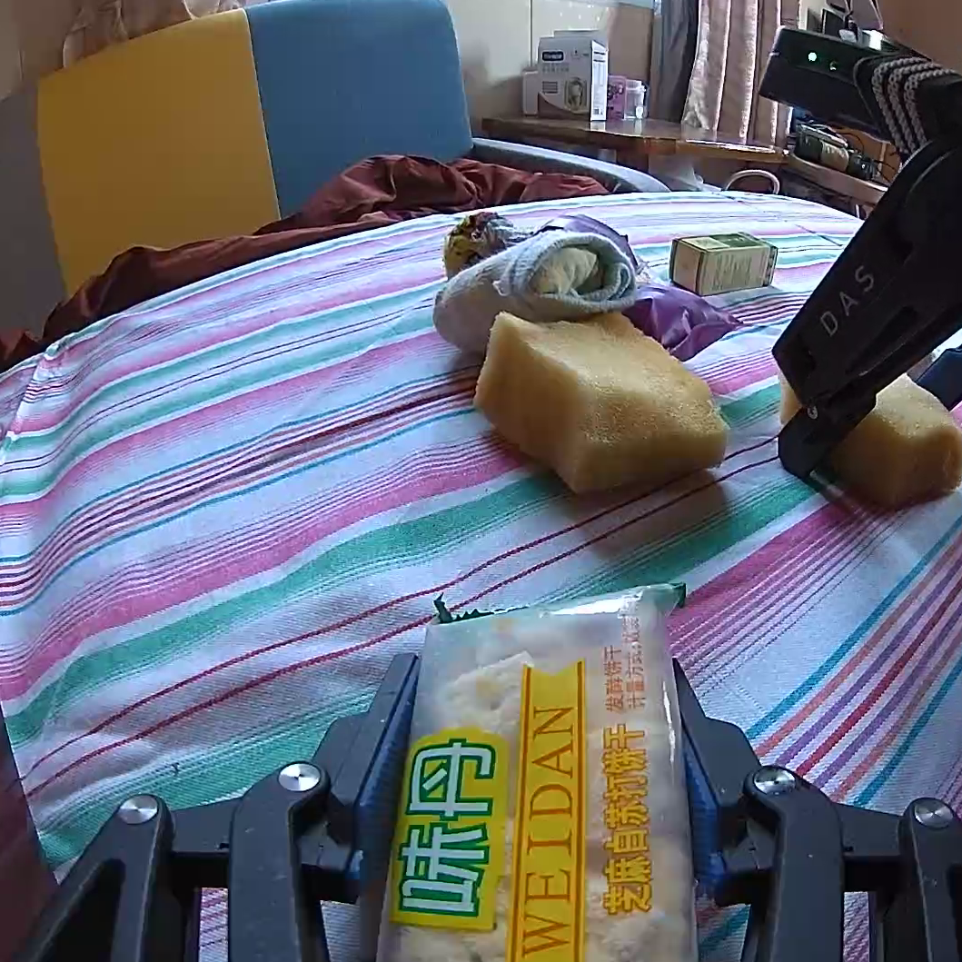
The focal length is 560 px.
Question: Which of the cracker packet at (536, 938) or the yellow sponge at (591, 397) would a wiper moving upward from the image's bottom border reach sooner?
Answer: the cracker packet

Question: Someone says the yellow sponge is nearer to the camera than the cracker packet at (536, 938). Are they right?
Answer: no

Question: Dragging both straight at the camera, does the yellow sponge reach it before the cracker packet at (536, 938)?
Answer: no

